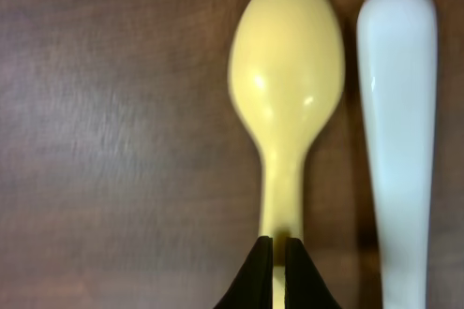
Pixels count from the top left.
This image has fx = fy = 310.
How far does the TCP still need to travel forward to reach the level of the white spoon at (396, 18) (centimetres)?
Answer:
1.9 centimetres.
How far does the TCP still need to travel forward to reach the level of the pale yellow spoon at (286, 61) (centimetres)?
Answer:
1.6 centimetres.
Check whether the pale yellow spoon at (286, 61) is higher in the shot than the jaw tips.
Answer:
Yes.
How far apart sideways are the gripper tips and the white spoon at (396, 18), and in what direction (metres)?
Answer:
Right 0.033 metres.
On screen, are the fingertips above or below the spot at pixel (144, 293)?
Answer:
Above.
